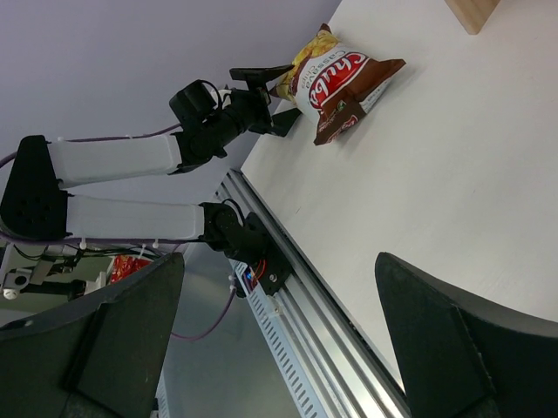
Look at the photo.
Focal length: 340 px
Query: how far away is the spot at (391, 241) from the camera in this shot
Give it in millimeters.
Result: 444 millimeters
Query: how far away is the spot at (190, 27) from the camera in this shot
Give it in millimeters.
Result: 690 millimeters
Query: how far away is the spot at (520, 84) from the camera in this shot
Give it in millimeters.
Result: 381 millimeters
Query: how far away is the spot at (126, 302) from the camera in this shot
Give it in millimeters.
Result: 95 millimeters
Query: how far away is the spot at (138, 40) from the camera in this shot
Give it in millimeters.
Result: 668 millimeters
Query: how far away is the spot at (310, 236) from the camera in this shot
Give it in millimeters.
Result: 569 millimeters
